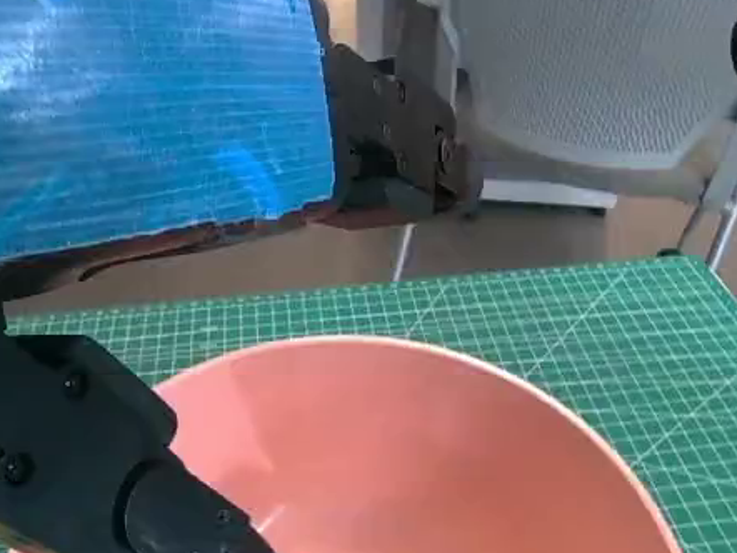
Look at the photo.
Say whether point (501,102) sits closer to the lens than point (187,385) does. nope
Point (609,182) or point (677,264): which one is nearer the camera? point (677,264)
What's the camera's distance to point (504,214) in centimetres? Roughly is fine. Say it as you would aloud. one hundred sixty-nine centimetres
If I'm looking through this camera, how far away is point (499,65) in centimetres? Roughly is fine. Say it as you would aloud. one hundred six centimetres
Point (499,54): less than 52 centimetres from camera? nope
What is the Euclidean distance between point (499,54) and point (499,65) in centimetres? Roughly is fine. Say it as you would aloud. two centimetres
